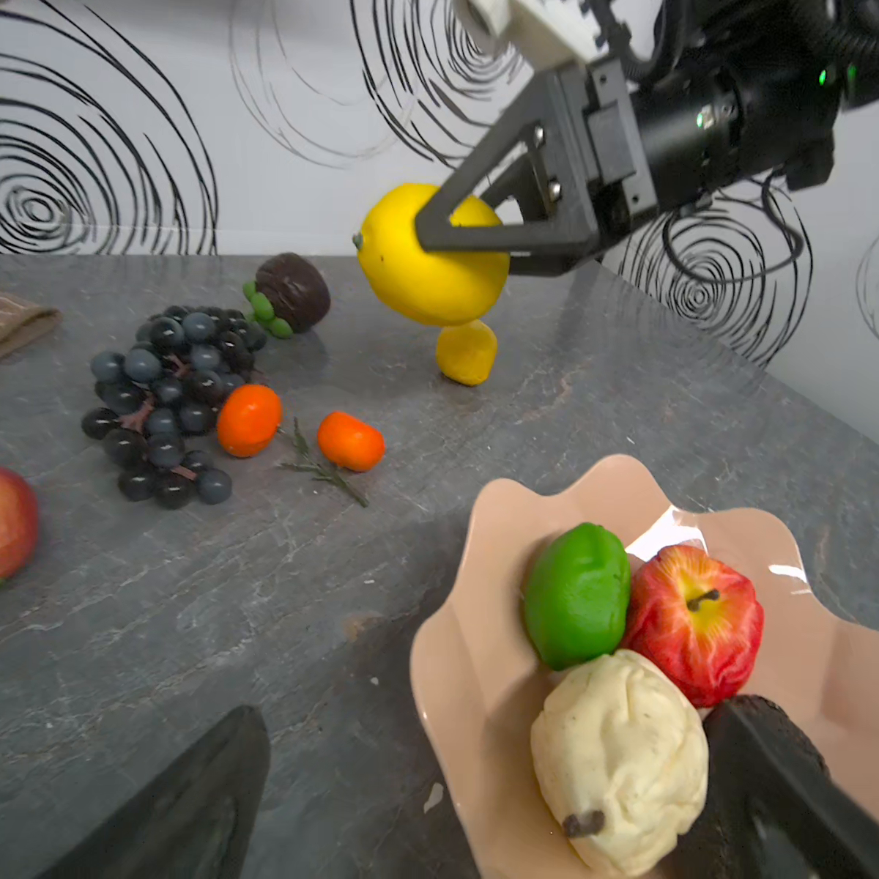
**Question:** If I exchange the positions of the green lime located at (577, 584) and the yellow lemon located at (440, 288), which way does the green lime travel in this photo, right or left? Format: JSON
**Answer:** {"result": "left"}

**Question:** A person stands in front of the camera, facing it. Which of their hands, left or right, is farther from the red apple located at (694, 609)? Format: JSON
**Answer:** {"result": "right"}

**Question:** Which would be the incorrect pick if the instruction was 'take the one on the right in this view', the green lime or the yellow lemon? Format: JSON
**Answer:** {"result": "the yellow lemon"}

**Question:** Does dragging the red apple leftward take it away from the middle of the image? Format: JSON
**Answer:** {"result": "no"}

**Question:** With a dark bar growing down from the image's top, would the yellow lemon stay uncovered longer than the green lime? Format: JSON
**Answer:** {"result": "no"}

